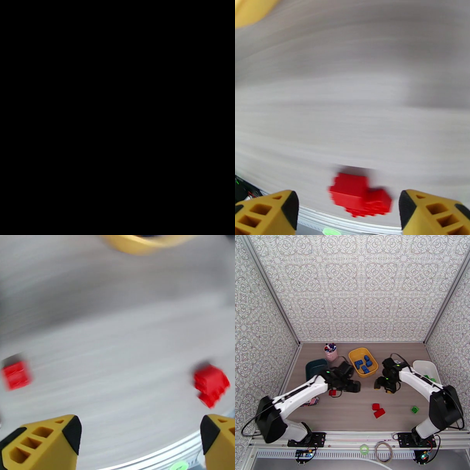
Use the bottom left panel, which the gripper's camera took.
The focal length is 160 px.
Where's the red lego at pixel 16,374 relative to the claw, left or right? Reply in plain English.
The red lego at pixel 16,374 is positioned to the gripper's left.
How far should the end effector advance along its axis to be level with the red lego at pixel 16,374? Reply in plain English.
Ignoring sideways offset, the red lego at pixel 16,374 is ahead of the fingertips along the approach axis by 7.1 centimetres.
